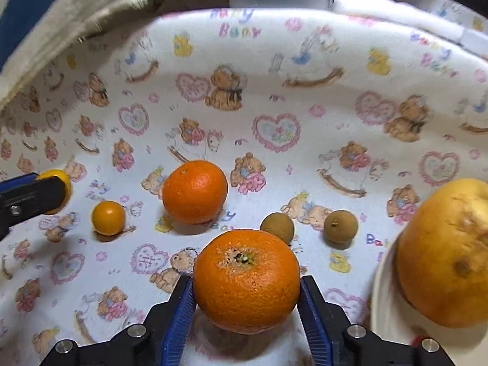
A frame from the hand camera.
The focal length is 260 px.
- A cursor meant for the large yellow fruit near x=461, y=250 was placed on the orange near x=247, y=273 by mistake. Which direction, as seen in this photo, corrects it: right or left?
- right
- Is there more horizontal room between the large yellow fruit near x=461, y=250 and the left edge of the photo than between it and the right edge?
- yes
